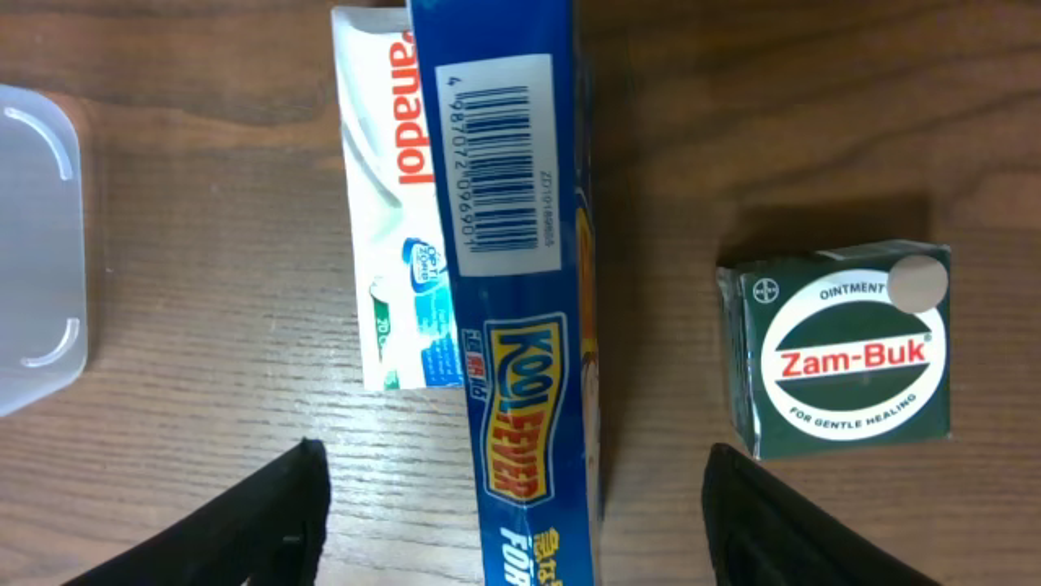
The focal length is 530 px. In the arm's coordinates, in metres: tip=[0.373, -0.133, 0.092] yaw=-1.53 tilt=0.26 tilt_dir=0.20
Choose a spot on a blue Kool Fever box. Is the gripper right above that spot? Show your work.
Blue Kool Fever box: at (521, 244)
Going straight down, the gripper lands at: (514, 484)
Gap right in the picture: about 0.002 m
Gap up in the picture: about 0.043 m
Picture right, in the arm's axes = (cos(yaw), sin(yaw)) = (cos(-1.53), sin(-1.53)) = (0.041, -0.999)
Picture up, in the arm's axes = (-sin(yaw), cos(yaw)) = (0.999, 0.041)
Move = gap right * picture right + gap up * picture up = 0.002 * (0.041, -0.999) + 0.043 * (0.999, 0.041) = (0.043, 0.000) m
New position = tip + move = (0.373, -0.133) + (0.043, 0.000) = (0.416, -0.133) m
Distance to move = sqrt(0.043^2 + 0.000^2) = 0.043 m
Lined up (within 0.02 m)? 0.043 >= 0.02, so no
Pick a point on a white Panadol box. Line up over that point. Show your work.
White Panadol box: at (387, 212)
Going straight down, the gripper lands at: (514, 484)
Gap right in the picture: about -0.042 m
Gap up in the picture: about 0.047 m
Picture right, in the arm's axes = (cos(yaw), sin(yaw)) = (cos(-1.53), sin(-1.53)) = (0.041, -0.999)
Picture up, in the arm's axes = (-sin(yaw), cos(yaw)) = (0.999, 0.041)
Move = gap right * picture right + gap up * picture up = -0.042 * (0.041, -0.999) + 0.047 * (0.999, 0.041) = (0.045, 0.044) m
New position = tip + move = (0.373, -0.133) + (0.045, 0.044) = (0.418, -0.089) m
Distance to move = sqrt(0.045^2 + 0.044^2) = 0.063 m
Lined up before the move (within 0.02 m)? 0.063 >= 0.02, so no
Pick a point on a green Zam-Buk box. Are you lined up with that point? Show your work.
Green Zam-Buk box: at (838, 352)
Going straight down, the gripper lands at: (514, 484)
Gap right in the picture: about 0.097 m
Gap up in the picture: about 0.004 m
Picture right, in the arm's axes = (cos(yaw), sin(yaw)) = (cos(-1.53), sin(-1.53)) = (0.041, -0.999)
Picture up, in the arm's axes = (-sin(yaw), cos(yaw)) = (0.999, 0.041)
Move = gap right * picture right + gap up * picture up = 0.097 * (0.041, -0.999) + 0.004 * (0.999, 0.041) = (0.008, -0.097) m
New position = tip + move = (0.373, -0.133) + (0.008, -0.097) = (0.381, -0.230) m
Distance to move = sqrt(0.008^2 + (-0.097)^2) = 0.097 m
Lined up (within 0.02 m)? 0.097 >= 0.02, so no
